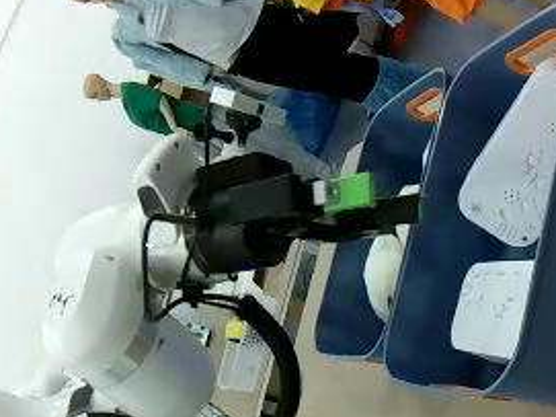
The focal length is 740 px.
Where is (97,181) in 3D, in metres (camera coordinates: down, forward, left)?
(-0.188, 4.695, 1.156)

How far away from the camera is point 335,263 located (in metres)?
0.80

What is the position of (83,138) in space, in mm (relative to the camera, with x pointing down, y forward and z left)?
(-464, 4676, 1249)

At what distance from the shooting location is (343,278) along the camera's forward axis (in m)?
0.80

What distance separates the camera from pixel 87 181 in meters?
4.67

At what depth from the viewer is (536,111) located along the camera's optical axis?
51.7 centimetres

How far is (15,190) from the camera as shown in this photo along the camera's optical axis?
177.71 inches

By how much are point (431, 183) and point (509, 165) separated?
0.283 ft

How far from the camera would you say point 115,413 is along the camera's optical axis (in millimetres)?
592

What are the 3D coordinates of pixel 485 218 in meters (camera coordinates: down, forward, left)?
(0.006, 0.570, -0.162)

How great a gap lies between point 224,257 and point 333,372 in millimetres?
433

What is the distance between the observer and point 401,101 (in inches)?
31.02

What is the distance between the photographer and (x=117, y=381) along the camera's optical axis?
1.935 ft

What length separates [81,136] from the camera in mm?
4671
